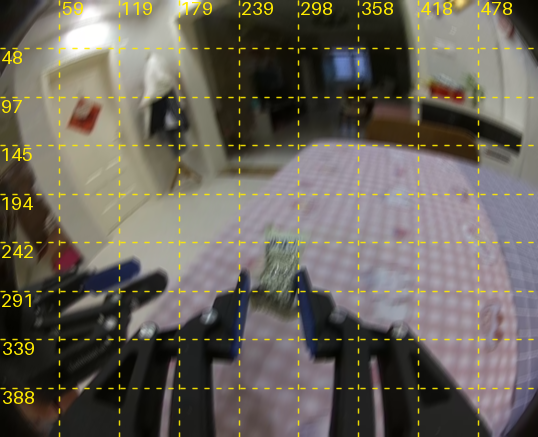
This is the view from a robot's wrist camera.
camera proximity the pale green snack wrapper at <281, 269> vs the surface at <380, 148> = pale green snack wrapper at <281, 269>
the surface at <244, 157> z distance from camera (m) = 2.8
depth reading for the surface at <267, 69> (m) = 3.4
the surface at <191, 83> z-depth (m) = 1.7
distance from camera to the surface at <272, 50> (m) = 3.4
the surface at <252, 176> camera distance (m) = 2.2
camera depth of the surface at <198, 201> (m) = 2.0
